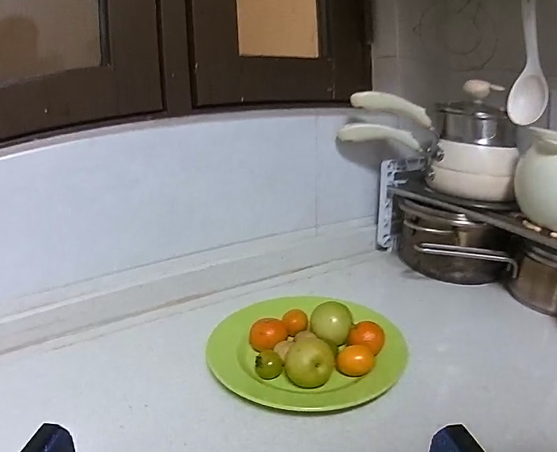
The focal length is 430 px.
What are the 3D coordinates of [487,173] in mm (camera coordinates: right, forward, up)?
(316, 602, 91)

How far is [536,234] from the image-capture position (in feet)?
1.655

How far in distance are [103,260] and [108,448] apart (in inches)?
10.89

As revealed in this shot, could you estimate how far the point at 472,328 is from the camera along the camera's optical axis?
1.713 ft

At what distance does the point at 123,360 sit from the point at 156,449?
0.158 metres

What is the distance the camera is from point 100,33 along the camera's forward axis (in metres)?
0.539

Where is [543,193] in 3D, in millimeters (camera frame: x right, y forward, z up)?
(347, 492, 57)

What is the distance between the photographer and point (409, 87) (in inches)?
29.42

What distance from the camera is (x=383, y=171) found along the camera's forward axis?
72.5 centimetres

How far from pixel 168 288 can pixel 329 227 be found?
29.8 cm

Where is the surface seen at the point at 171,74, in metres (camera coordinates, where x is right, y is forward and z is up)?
(-0.152, 0.597, 0.229)

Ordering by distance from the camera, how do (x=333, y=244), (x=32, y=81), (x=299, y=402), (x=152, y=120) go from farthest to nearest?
(x=333, y=244), (x=152, y=120), (x=32, y=81), (x=299, y=402)

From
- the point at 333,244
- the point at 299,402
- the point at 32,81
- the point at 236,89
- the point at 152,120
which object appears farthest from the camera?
the point at 333,244

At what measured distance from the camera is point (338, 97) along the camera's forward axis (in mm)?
764

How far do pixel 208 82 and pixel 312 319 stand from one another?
1.274 ft

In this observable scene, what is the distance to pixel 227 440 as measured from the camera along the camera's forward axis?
13.60 inches

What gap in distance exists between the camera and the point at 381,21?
73.9 cm

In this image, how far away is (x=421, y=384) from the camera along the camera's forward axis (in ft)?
1.358

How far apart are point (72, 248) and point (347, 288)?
0.396 m

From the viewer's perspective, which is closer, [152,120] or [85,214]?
[85,214]

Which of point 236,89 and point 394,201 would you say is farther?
point 394,201

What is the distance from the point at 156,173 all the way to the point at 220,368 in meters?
0.275

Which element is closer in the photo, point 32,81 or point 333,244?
point 32,81
